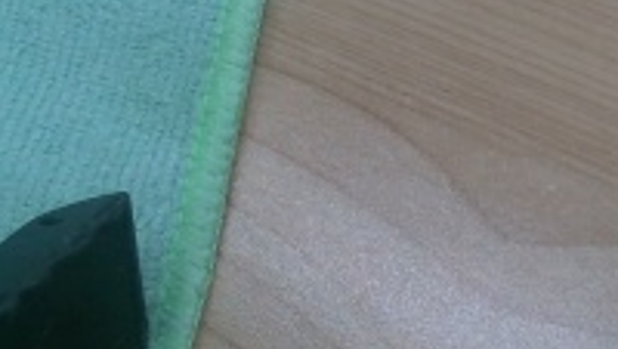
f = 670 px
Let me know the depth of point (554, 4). About 122 mm.
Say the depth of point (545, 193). About 106 mm.
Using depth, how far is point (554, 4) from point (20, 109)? About 96 mm.
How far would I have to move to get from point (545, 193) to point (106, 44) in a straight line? About 80 mm.
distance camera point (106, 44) About 124 mm.
